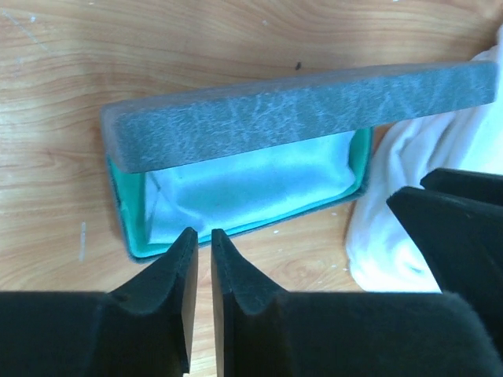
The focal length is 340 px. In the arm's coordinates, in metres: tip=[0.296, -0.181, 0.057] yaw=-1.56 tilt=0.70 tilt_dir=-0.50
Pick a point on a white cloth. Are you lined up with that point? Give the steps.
White cloth: at (474, 139)
Spot straight below the gripper: (179, 210)
Error right in the picture: about 0.177 m
Error up in the picture: about 0.037 m
Picture right, in the arm's axes = (cos(yaw), sin(yaw)) = (cos(-1.56), sin(-1.56)) = (0.011, -1.000)
Picture up, in the arm's axes = (-sin(yaw), cos(yaw)) = (1.000, 0.011)
Move = error right * picture right + error up * picture up = 0.177 * (0.011, -1.000) + 0.037 * (1.000, 0.011) = (0.039, -0.177) m
Target = tip + move = (0.296, -0.181) + (0.039, -0.177) = (0.335, -0.358) m
Distance to move = sqrt(0.039^2 + (-0.177)^2) = 0.181 m
Lined up (within 0.02 m)? 0.181 >= 0.02, so no
